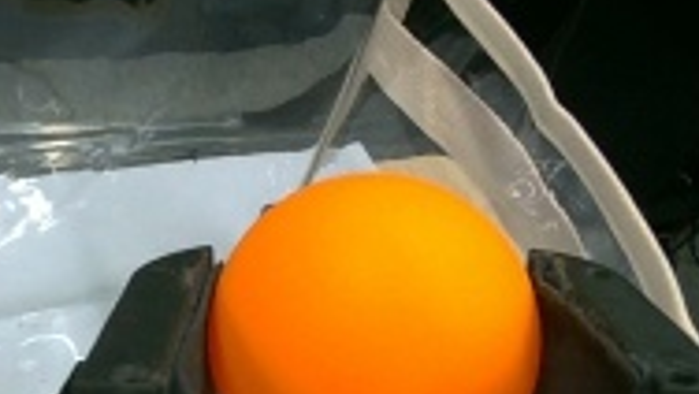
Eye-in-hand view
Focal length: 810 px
Q1. What distance separates the point at 221,232 from the camera? In centimetres, please.
A1. 44.8 centimeters

Q2. What distance separates the point at 570,79 from the camera? In centimetres, please.
A2. 147.8 centimeters

Q3. What distance separates the point at 139,221 from the camera? In centimetres, please.
A3. 43.2 centimeters

